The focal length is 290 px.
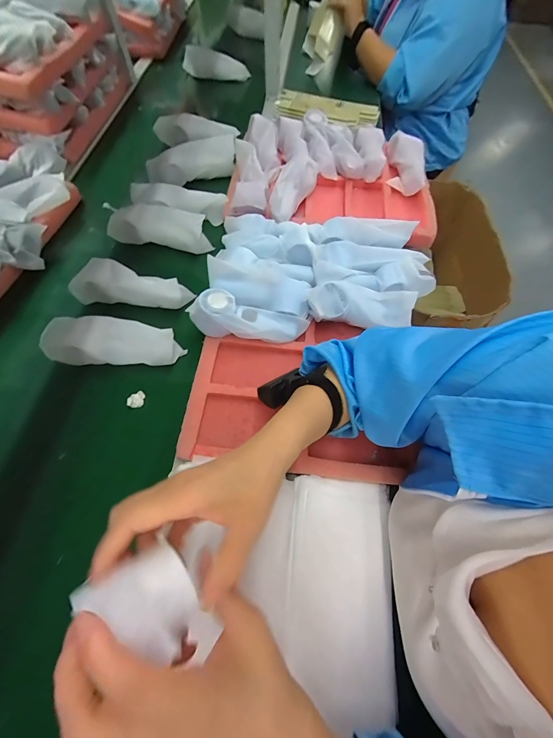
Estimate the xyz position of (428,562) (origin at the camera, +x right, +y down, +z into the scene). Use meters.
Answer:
(0.137, 0.174, 0.251)

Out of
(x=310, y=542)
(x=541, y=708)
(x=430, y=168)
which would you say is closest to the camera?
(x=541, y=708)

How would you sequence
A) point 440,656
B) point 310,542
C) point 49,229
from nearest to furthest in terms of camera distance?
point 440,656 → point 310,542 → point 49,229

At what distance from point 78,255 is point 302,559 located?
70.1cm

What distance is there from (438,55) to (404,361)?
3.865ft

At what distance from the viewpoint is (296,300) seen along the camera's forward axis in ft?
1.491

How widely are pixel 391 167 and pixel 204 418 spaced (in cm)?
73.2

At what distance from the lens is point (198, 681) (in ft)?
0.516

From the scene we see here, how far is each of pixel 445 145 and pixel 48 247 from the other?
1.316 meters

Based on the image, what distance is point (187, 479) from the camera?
0.202m

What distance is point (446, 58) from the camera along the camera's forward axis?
904 millimetres

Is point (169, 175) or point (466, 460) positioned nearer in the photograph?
point (466, 460)

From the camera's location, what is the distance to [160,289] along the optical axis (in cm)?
47.9

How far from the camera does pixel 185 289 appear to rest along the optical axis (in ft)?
1.676

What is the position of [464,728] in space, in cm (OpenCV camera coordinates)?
(13.9, 26.7, 20.3)

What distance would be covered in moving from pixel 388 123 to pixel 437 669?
135.7cm

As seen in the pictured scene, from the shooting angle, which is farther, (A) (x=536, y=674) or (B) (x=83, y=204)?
(B) (x=83, y=204)

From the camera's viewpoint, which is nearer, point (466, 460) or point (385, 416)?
point (466, 460)

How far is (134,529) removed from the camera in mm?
180

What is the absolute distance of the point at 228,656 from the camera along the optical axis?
6.89 inches

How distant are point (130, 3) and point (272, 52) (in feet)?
1.512

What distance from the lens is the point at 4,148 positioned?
710 mm

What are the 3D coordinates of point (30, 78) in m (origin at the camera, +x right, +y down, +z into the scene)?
(-0.471, -0.556, 0.581)
